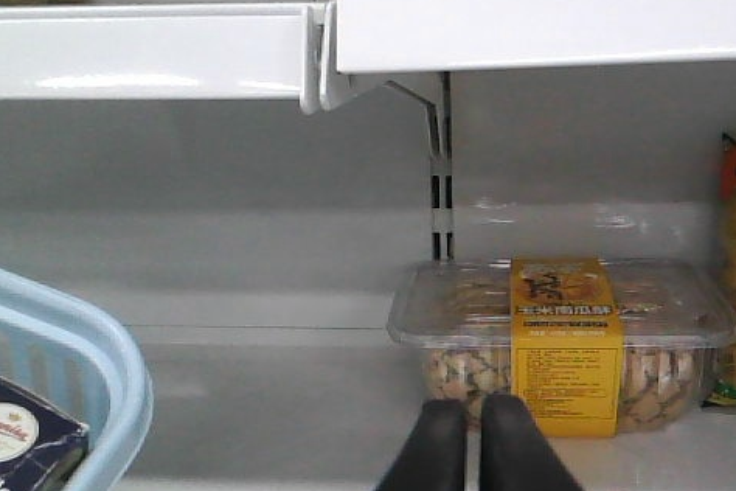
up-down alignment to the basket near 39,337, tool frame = 7.3 cm down.
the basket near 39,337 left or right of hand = Left.
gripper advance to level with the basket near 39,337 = 19.0 cm.
